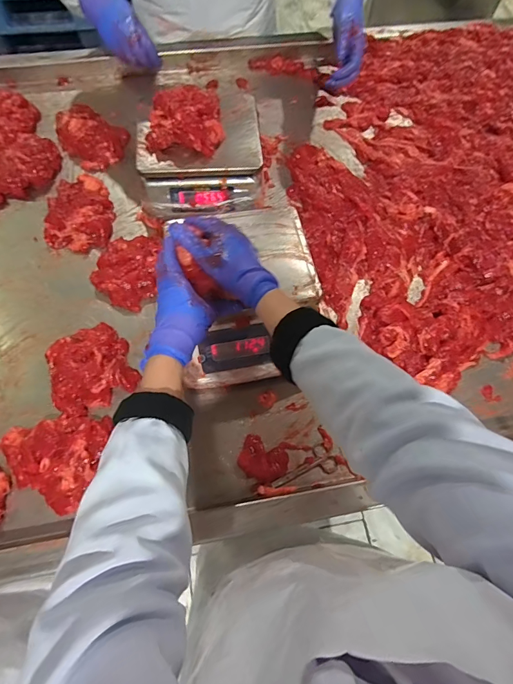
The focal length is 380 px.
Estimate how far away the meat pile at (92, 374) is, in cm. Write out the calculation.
Edges: (52, 400), (138, 372)
Actual size ≈ 14.7 cm
Size in pixels = √((138 − 52)² + (400 − 372)²) = 90 px
Distance from the camera = focal length × actual size / size in pixels = 380 × 14.7 / 90 = 62.1 cm
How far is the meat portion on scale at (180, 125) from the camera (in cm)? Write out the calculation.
Edges: (145, 137), (224, 137)
Actual size ≈ 14.0 cm
Size in pixels = 224 − 145 = 79 px
Distance from the camera = focal length × actual size / size in pixels = 380 × 14.0 / 79 = 67.3 cm
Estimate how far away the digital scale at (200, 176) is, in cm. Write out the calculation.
Edges: (221, 89), (221, 214)
Actual size ≈ 24.4 cm
Size in pixels = 214 − 89 = 125 px
Distance from the camera = focal length × actual size / size in pixels = 380 × 24.4 / 125 = 74.2 cm
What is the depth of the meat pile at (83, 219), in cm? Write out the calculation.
Edges: (82, 173), (82, 254)
Actual size ≈ 15.8 cm
Size in pixels = 254 − 173 = 81 px
Distance from the camera = focal length × actual size / size in pixels = 380 × 15.8 / 81 = 74.1 cm
